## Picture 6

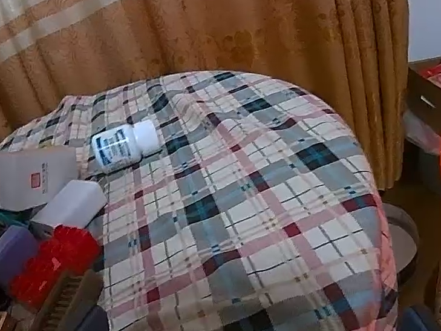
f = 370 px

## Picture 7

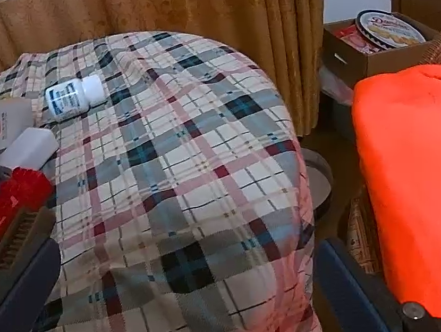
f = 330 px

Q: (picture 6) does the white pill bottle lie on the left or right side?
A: left
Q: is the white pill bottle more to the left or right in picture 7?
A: left
